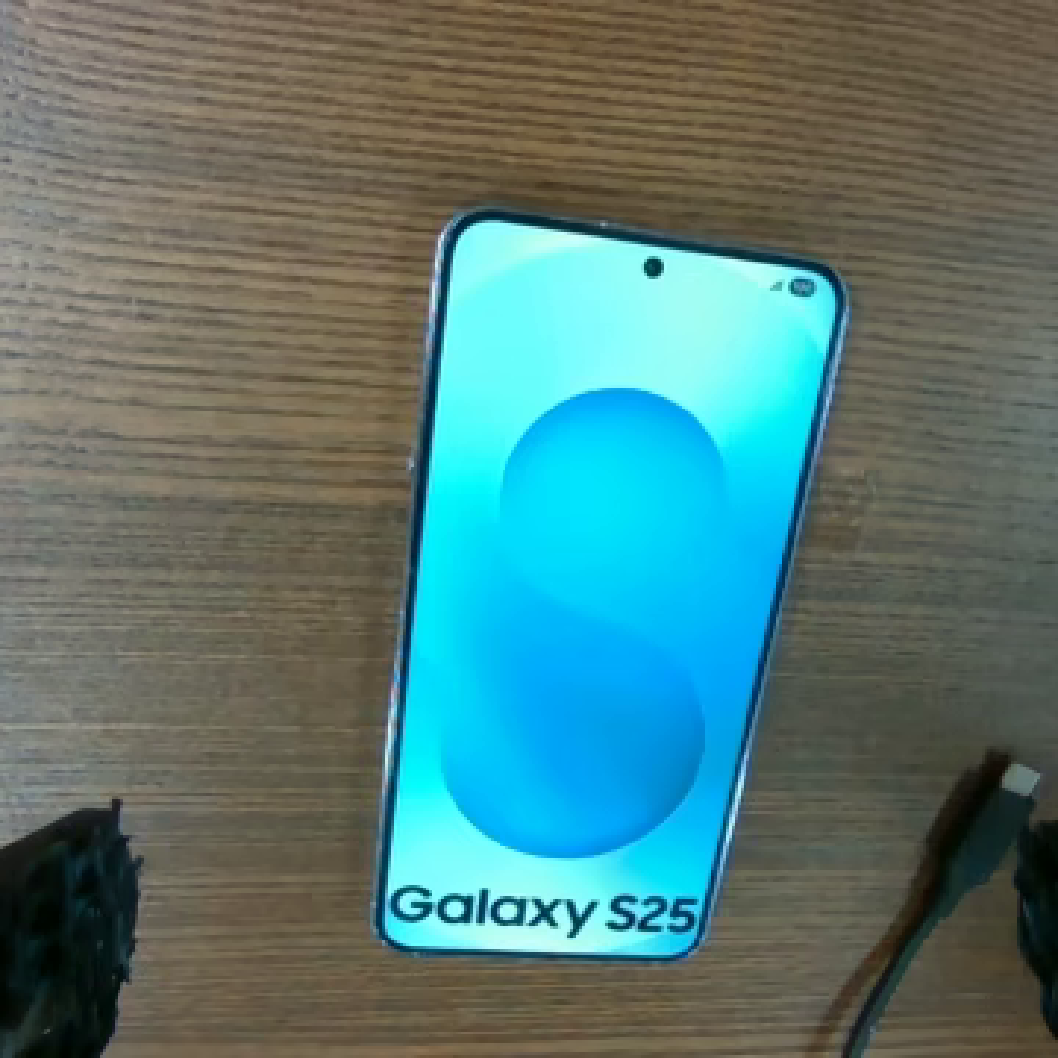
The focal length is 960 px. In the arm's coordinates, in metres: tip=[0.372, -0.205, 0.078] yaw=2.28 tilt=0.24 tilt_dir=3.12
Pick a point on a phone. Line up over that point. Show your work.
Phone: pixel (609, 603)
Spot straight below the gripper: (519, 593)
Gap right in the image ≈ 0.016 m
Gap up in the image ≈ -0.002 m
Image right, in the arm's axes = (cos(yaw), sin(yaw)) = (cos(2.28), sin(2.28)) = (-0.651, 0.759)
Image up, in the arm's axes = (-sin(yaw), cos(yaw)) = (-0.759, -0.651)
Move = gap right * image right + gap up * image up = 0.016 * (-0.651, 0.759) + (-0.002) * (-0.759, -0.651) = (-0.009, 0.013) m
New position = tip + move = (0.372, -0.205) + (-0.009, 0.013) = (0.363, -0.192) m
Distance to move = sqrt((-0.009)^2 + 0.013^2) = 0.016 m
Lined up before the move (within 0.02 m)? 0.016 < 0.02, so yes
